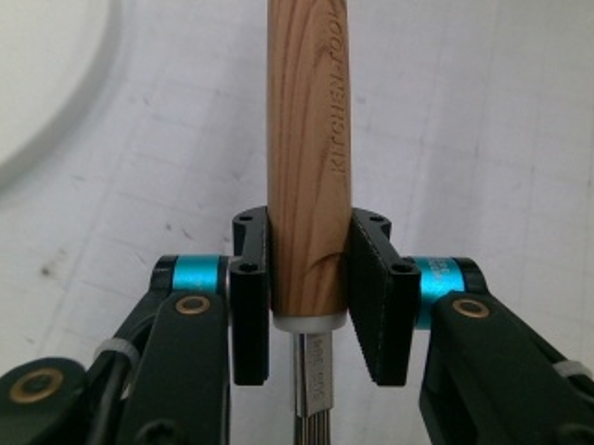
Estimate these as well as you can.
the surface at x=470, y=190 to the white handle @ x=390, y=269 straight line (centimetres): No white handle in view.
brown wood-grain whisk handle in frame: Yes.
